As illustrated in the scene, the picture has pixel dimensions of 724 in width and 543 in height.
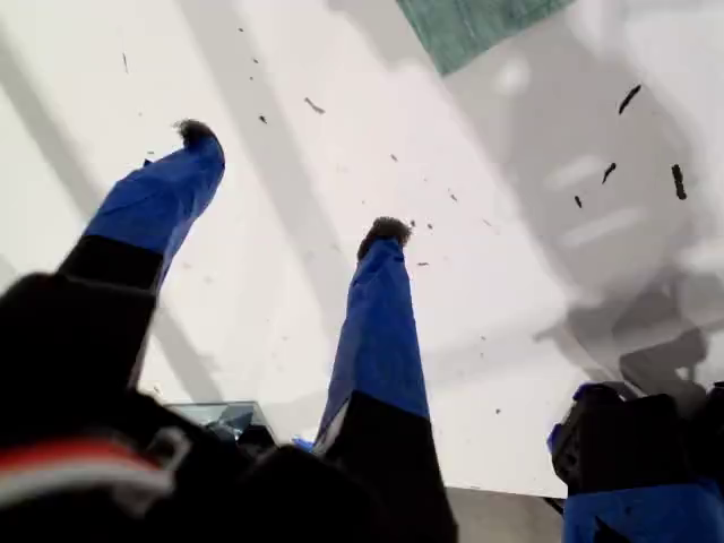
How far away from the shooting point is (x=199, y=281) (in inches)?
14.99

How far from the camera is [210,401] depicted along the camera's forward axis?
48.0cm

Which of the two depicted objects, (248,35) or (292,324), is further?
(292,324)

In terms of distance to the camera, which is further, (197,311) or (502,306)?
(197,311)

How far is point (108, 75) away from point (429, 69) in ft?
0.595

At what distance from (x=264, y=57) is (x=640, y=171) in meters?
0.169

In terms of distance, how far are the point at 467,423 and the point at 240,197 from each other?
20.2cm

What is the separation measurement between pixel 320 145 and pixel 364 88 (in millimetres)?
40

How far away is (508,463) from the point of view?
1.212ft

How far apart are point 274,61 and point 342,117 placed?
0.130ft

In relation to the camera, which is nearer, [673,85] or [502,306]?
[673,85]

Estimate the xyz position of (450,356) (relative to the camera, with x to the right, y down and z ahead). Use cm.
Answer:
(5.4, 5.0, 32.6)

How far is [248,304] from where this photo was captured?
37.6 centimetres

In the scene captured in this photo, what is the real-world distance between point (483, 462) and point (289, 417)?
6.22 inches

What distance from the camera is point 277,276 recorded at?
0.345 m

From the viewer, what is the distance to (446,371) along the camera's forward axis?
13.22 inches

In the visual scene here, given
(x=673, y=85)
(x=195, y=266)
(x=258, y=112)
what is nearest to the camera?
(x=673, y=85)

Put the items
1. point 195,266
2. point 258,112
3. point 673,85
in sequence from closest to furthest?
point 673,85
point 258,112
point 195,266

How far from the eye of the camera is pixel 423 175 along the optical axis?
25.9cm

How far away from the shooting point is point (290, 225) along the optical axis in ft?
1.027

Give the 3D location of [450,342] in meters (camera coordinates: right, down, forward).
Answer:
(0.053, 0.040, 0.319)

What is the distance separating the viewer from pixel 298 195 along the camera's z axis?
0.974 ft

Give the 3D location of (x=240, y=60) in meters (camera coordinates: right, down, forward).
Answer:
(-0.056, -0.100, 0.263)
